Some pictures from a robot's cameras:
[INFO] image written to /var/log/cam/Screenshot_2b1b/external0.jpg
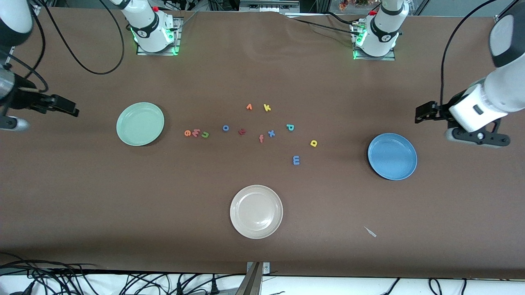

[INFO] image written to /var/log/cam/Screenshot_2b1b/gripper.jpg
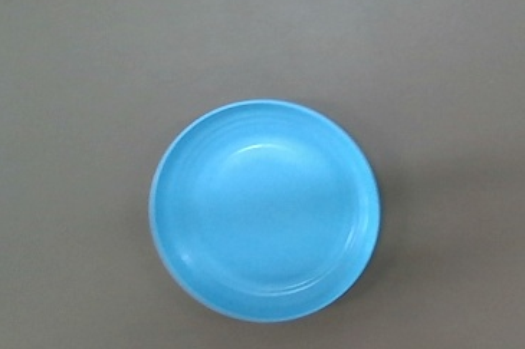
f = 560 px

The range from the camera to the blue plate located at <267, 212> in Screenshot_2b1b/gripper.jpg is 500 mm.
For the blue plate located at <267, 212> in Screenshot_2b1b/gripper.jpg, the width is 198 mm.
